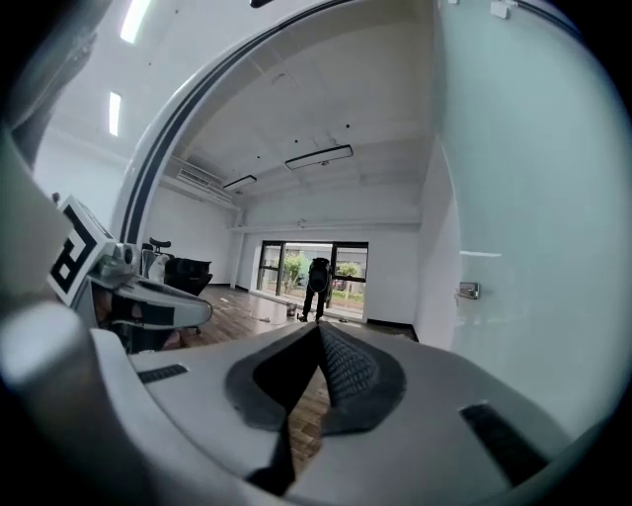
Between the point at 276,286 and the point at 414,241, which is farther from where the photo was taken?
the point at 276,286

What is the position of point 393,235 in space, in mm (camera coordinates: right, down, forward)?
(1534, -287, 2792)

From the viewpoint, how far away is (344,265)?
3.427m

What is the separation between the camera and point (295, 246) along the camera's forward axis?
416.3 centimetres

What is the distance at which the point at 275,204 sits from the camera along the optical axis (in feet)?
14.127

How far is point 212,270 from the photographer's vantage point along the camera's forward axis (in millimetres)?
4262

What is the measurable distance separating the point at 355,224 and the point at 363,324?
200.3cm

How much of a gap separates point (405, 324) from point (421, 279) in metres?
0.999

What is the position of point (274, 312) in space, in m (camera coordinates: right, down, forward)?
(-0.885, 1.294, 2.878)

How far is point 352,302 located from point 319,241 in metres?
1.657

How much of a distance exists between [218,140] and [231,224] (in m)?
3.010

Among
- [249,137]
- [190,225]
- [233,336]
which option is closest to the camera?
[233,336]

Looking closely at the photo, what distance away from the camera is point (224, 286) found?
179.92 inches

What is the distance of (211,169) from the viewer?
332.5 centimetres

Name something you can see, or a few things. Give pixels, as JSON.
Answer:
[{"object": "door", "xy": [533, 197]}]

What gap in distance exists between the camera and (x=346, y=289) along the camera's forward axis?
3.330 metres

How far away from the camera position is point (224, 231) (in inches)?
182.97

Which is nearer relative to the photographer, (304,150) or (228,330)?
(228,330)
